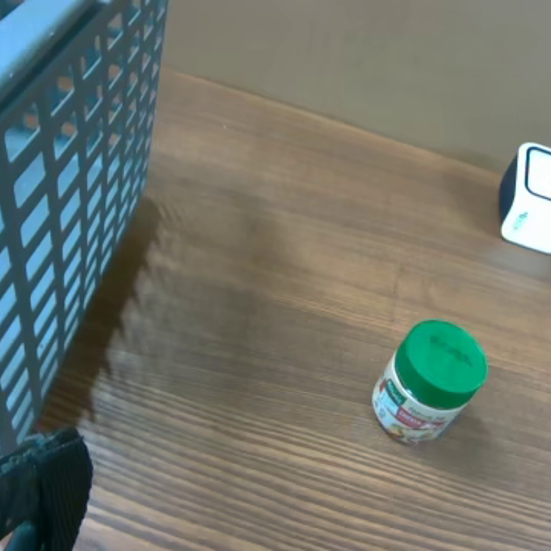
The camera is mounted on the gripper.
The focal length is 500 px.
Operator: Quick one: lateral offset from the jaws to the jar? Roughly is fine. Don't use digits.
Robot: six centimetres right
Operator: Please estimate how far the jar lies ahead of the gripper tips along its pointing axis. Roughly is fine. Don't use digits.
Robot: twenty-two centimetres
